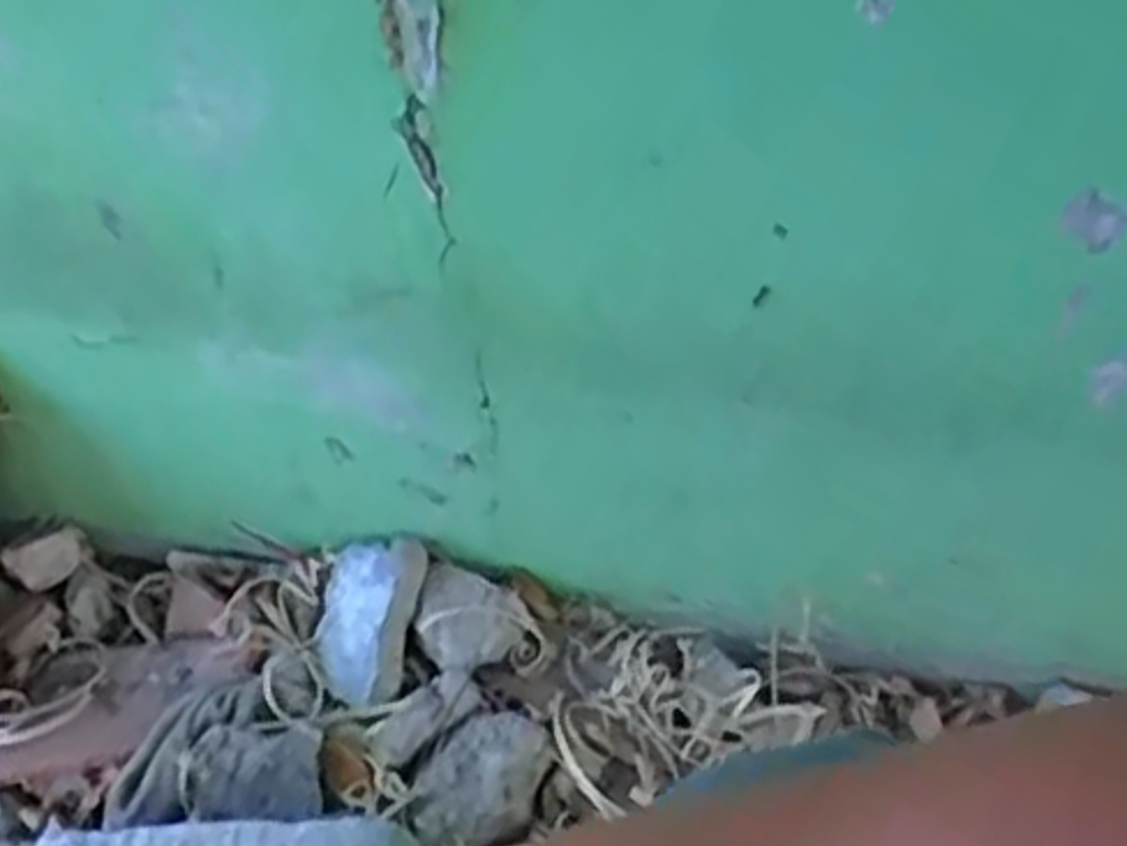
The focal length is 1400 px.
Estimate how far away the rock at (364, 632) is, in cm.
90.9
